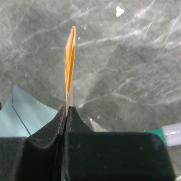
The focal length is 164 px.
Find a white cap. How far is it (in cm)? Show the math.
Position in the image: (172, 134)
Edges: (174, 123), (179, 144)
Size in the image = √((179 - 174)² + (144 - 123)²) = 22 px
Physical size ≈ 2.0 cm
Distance from the camera = focal length · physical size / size in the image = 164 · 2.0 / 22 = 14.9 cm
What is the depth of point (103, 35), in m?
0.214
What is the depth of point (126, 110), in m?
0.194
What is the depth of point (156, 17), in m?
0.187
